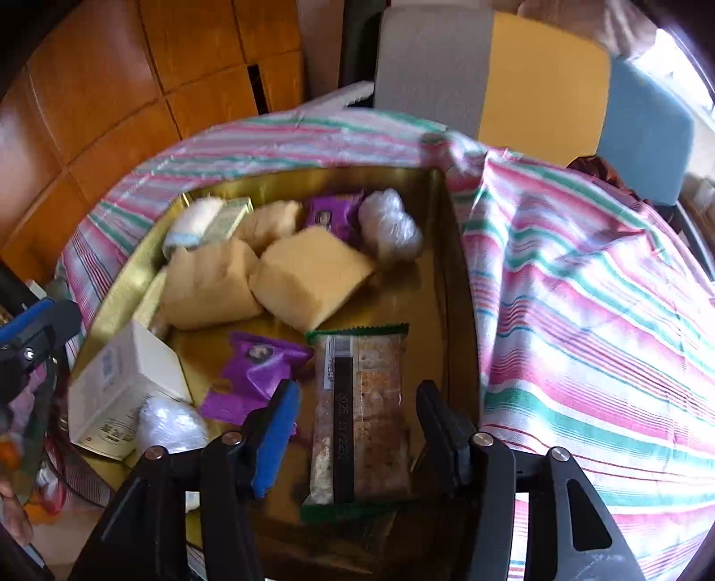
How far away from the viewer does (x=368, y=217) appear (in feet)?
0.65

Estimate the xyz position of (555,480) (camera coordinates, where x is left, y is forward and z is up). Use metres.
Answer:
(-0.055, 0.050, -0.046)

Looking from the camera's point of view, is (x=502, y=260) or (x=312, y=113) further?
(x=312, y=113)

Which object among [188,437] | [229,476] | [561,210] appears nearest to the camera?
[229,476]

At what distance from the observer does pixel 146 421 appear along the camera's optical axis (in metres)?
0.11

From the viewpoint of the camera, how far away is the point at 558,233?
220mm

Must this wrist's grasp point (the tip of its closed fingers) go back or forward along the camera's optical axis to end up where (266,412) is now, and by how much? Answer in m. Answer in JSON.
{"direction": "back", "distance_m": 0.039}

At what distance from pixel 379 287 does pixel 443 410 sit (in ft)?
0.41

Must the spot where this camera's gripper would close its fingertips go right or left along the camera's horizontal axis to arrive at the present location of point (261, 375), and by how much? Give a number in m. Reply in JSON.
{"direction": "left", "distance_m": 0.049}

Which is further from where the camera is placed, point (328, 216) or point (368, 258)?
point (328, 216)

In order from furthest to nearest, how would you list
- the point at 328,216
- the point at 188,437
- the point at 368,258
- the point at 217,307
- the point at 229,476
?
the point at 328,216
the point at 368,258
the point at 217,307
the point at 188,437
the point at 229,476

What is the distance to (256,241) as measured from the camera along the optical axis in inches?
7.74

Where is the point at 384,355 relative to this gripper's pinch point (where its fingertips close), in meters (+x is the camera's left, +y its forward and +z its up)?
(-0.014, 0.016, 0.014)

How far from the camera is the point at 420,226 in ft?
0.76

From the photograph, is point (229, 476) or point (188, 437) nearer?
point (229, 476)

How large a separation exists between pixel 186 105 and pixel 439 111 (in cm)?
84.4

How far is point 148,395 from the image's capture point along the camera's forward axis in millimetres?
120

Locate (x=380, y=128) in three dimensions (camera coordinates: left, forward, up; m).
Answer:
(-0.039, 0.364, 0.293)

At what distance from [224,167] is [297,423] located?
40.8 centimetres

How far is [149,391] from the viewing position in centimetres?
12.0

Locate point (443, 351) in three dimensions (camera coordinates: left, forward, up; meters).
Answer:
(-0.056, 0.169, -0.025)

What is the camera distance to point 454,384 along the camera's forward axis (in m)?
0.14

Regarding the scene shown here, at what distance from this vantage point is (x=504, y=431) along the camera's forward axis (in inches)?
5.03

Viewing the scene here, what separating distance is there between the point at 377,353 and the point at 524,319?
11.1 cm

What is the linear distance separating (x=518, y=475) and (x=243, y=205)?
0.28 metres

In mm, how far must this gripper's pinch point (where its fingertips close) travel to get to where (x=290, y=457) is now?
64

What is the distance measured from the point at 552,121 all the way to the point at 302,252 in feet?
2.82
